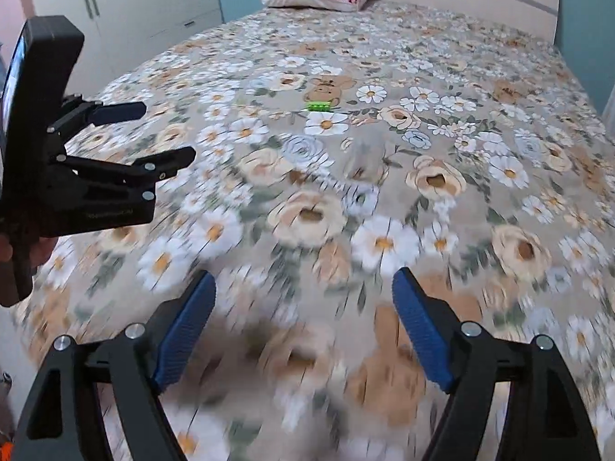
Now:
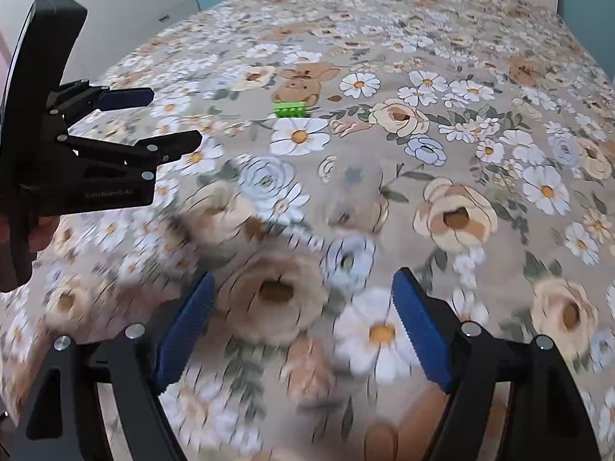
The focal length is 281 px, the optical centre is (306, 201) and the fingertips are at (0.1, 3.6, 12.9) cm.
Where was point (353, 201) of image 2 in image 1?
[364, 164]
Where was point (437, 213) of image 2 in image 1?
[422, 176]
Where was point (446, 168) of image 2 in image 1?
[431, 150]
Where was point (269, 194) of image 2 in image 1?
[304, 158]
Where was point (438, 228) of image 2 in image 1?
[422, 185]
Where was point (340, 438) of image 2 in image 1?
[356, 312]
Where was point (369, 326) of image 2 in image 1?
[375, 239]
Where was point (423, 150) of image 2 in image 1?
[415, 139]
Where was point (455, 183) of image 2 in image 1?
[436, 159]
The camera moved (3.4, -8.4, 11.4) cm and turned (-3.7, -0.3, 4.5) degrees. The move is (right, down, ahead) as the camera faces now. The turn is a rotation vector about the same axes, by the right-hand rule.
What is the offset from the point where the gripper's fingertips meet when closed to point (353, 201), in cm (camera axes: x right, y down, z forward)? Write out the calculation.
In image 1: (364, 164)
Lens distortion: small
Corrected for the turn = (364, 164) rotated by (3.7, 0.3, -4.5) degrees = (362, 141)
Disparity in y = 141 - 201 = -60 px
Pixels from centre = 141 - 201 = -60 px
Depth = (focal length * move down - pixels from centre * move ahead) / disparity = (281 * (-8.4) - (-60) * 11.4) / (-60) = (-2360.4 - (-684)) / (-60) = -1676.4 / (-60) = 27.9 cm
Right of the camera = (x - centre x) * depth / focal length = (353 - 306) * 27.9 / 281 = 4.7 cm
Down from the camera = (y - centre y) * depth / focal length = (201 - 201) * 27.9 / 281 = 0.0 cm
From the fingertips = (right, down, depth) - fingertips = (4.7, 0.0, 27.9) - (0.1, 3.6, 12.9) = (4.6, -3.6, 15.0) cm
Would closing now pinch that exact spot? no
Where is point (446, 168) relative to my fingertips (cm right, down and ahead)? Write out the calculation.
In image 1: (431, 150)
Lens distortion: too large to triangulate
Estimated depth ≈ 28.6 cm
Right of the camera ≈ 15.8 cm
Down from the camera ≈ -3.8 cm
From the fingertips = (right, down, depth) - fingertips = (15.8, -3.8, 28.6) - (0.1, 3.6, 12.9) = (15.7, -7.4, 15.7) cm
Would closing now pinch that exact spot? no
